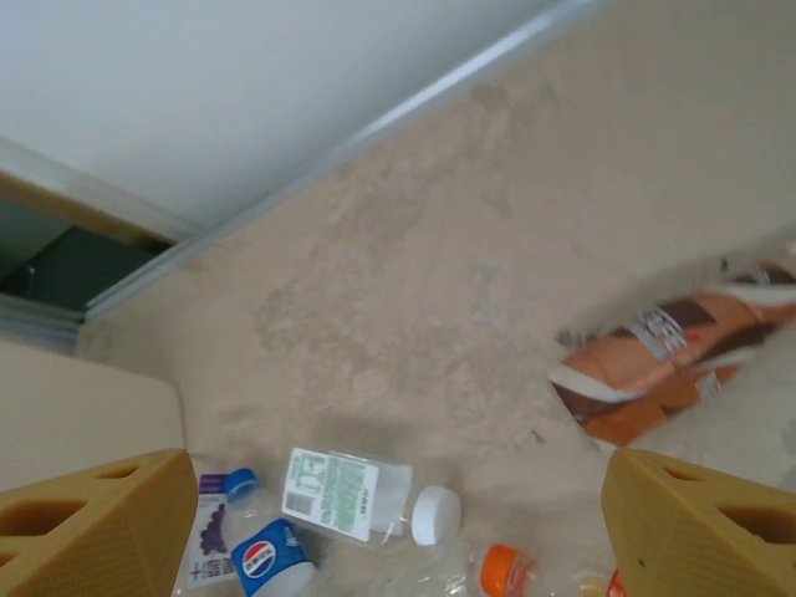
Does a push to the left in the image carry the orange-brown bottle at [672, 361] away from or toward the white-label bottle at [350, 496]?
toward
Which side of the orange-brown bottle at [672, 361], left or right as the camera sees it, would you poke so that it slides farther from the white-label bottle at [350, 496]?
left
